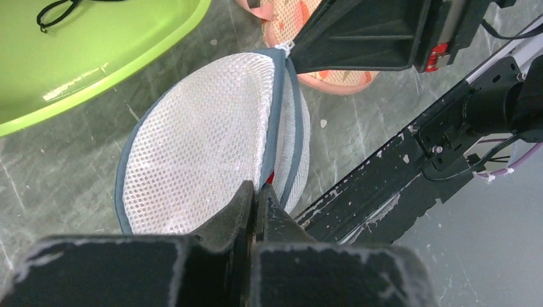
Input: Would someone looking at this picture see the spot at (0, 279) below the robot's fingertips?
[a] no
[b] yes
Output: b
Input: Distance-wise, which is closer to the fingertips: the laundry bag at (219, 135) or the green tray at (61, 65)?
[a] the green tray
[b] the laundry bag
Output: b
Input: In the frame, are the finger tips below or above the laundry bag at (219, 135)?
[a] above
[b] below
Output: b
